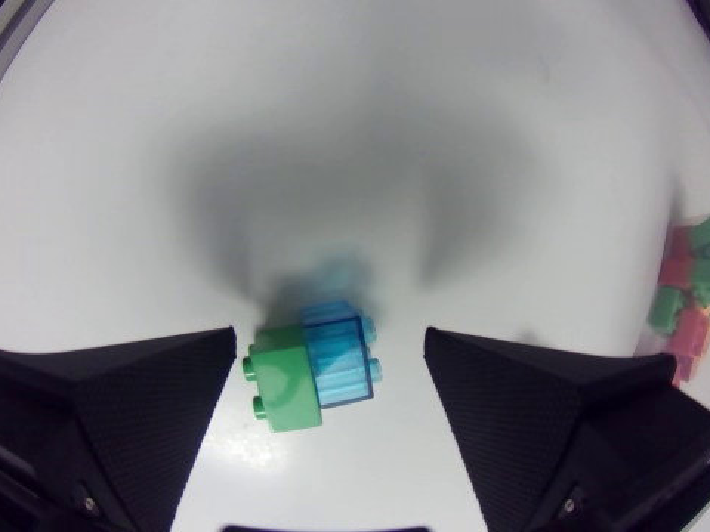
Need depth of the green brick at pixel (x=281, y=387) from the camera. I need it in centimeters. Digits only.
10.6
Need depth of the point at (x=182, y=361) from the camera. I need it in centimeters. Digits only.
7.3
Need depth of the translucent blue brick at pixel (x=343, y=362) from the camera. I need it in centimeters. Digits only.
11.0
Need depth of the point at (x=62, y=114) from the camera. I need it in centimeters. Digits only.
11.0
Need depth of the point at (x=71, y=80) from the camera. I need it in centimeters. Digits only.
10.9
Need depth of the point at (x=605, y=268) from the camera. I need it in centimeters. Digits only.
16.6
